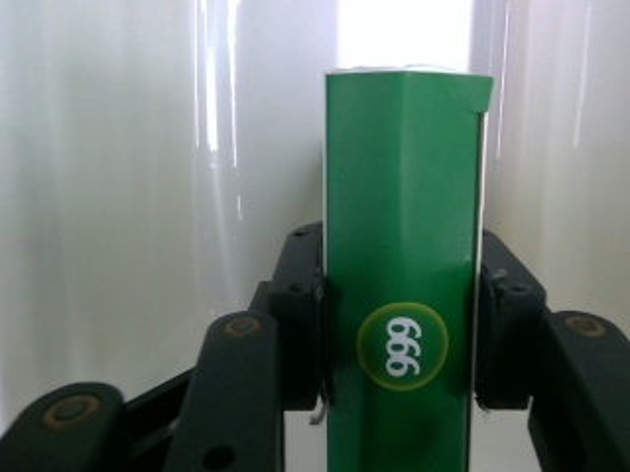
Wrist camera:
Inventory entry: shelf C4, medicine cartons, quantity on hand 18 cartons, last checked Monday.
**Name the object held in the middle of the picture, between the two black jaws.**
A green cardboard box

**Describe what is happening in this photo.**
A black robotic gripper is holding a green box upright between its two jaws. The box has a round emblem with white 999-like characters printed sideways on it. Behind it are pale, glossy surfaces with bright reflections.

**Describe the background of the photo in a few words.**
Pale, glossy, whitish surfaces with bright reflections

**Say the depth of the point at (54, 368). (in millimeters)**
229

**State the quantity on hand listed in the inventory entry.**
18 cartons

